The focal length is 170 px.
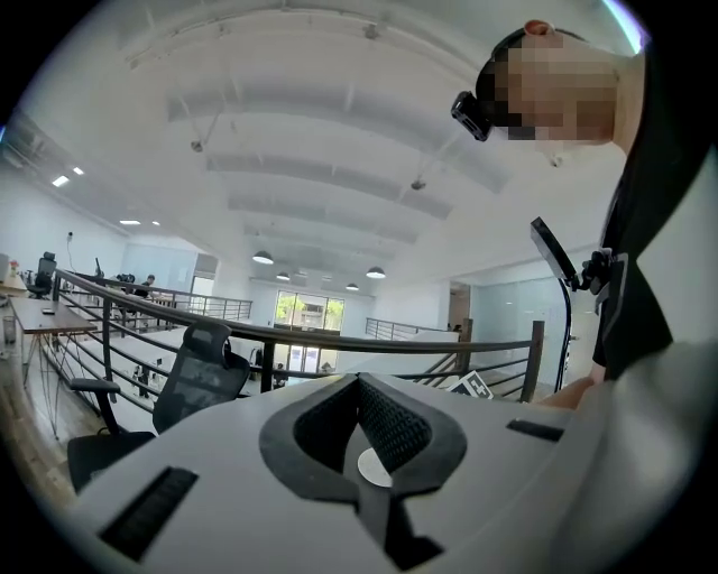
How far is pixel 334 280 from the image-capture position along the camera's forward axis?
7.113 metres

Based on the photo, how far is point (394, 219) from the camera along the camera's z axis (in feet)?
14.058

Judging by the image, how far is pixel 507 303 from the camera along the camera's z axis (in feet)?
12.164

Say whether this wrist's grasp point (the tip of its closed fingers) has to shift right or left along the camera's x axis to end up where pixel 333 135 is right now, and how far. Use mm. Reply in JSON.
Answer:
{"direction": "left", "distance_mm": 394}

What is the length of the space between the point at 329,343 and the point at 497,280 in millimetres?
5032

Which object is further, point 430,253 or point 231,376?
point 430,253

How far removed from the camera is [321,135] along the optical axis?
213.3cm

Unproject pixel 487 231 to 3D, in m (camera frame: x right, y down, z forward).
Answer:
(2.404, -1.060, 2.627)

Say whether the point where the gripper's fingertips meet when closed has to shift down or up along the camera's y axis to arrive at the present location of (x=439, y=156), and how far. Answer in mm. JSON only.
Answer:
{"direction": "up", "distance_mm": 2056}

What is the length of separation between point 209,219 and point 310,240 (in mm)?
3044

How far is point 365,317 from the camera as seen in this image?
7.340 m

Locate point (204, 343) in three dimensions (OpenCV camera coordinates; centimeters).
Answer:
(-66.2, 24.0, 56.6)

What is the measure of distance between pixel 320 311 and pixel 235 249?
154.00 inches

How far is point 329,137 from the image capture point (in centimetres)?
217.9

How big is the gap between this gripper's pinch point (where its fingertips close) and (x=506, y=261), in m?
3.279

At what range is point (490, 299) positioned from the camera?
420.7 cm

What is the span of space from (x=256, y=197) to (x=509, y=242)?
565.8cm

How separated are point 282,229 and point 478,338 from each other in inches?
276.78

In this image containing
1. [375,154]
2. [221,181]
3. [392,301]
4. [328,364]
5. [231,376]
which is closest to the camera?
[231,376]

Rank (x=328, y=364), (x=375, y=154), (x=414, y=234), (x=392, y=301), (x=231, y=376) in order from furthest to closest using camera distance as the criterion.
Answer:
(x=328, y=364) > (x=392, y=301) > (x=414, y=234) > (x=375, y=154) > (x=231, y=376)

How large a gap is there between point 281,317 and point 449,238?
635.6cm

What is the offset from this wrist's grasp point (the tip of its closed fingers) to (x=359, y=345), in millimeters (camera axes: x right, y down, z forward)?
(0, 269, 807)

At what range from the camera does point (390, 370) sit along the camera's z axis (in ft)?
8.381

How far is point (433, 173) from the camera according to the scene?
253.4 cm

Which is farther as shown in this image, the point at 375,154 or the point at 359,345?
the point at 375,154

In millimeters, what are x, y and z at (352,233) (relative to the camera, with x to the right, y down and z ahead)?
(-165, -1690, 5096)

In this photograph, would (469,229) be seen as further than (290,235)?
No
